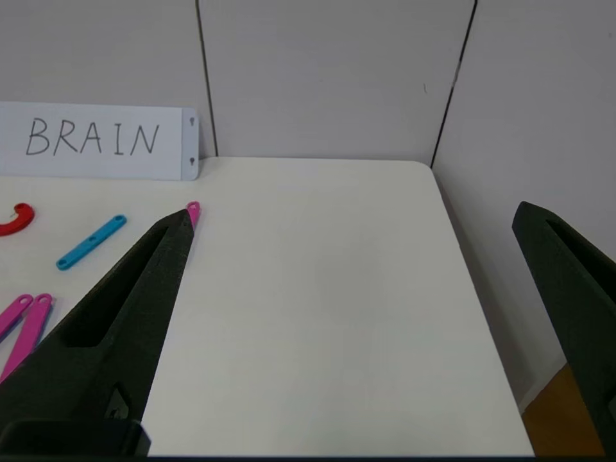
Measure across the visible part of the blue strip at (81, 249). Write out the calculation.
True size ≈ 11.3 cm
Edges: (58, 268), (124, 216)
Size in the image = √((124 − 58)² + (268 − 216)²) = 84 px
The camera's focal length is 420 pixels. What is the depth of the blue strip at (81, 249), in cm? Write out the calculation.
Depth = focal length × true size ÷ size in the image = 420 × 11.3 ÷ 84 = 56.5 cm
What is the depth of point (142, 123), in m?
0.685
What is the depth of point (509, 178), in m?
0.587
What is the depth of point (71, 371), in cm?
7.4
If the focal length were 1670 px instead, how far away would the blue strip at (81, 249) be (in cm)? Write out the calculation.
Depth = focal length × true size ÷ size in the image = 1670 × 11.3 ÷ 84 = 224.7 cm
